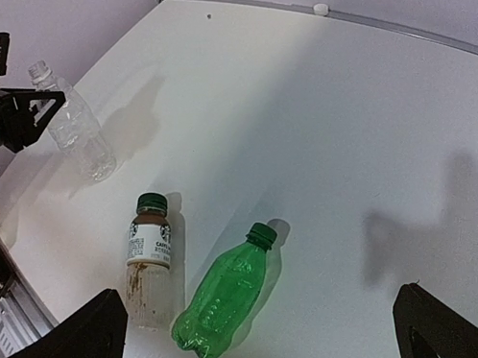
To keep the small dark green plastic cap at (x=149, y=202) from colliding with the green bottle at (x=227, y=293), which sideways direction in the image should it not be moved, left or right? Right.
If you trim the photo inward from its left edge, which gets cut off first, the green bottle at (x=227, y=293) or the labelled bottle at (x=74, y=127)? The labelled bottle.
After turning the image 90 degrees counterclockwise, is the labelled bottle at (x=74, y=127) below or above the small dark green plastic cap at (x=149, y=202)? Below.
